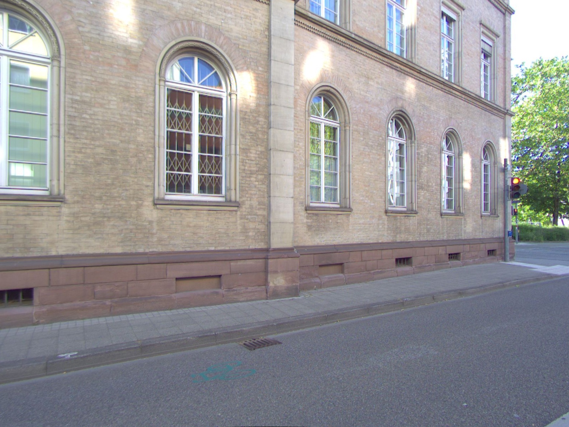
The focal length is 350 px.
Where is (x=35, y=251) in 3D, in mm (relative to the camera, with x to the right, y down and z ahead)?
(-3672, 541, 5017)

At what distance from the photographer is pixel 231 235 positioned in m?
6.54

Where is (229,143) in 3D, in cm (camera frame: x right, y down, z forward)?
(-104, -127, 658)

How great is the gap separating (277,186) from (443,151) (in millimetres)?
7997

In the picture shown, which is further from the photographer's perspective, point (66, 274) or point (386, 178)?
point (386, 178)

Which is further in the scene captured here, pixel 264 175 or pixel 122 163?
pixel 264 175

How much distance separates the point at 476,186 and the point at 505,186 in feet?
6.02

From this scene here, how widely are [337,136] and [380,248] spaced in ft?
10.1

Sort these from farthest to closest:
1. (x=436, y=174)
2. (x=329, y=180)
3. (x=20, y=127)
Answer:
(x=436, y=174)
(x=329, y=180)
(x=20, y=127)

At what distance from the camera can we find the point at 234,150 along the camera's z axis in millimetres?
6611

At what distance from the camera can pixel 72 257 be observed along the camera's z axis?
17.1 feet

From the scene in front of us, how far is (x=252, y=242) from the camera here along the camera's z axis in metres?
6.81

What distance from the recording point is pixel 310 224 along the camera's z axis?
8.00 meters

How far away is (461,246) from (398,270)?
4028 millimetres

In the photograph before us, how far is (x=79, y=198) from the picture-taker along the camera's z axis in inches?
209

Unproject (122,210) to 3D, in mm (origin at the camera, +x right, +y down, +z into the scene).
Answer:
(-2640, -47, 5616)

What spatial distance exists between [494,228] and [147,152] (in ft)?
46.2

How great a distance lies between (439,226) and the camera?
38.4 ft

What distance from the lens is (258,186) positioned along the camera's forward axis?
685cm

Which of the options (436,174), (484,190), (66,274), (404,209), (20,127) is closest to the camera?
(66,274)

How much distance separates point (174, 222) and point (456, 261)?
33.1 feet

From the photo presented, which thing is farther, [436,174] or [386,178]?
[436,174]

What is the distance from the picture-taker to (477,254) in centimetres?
1334
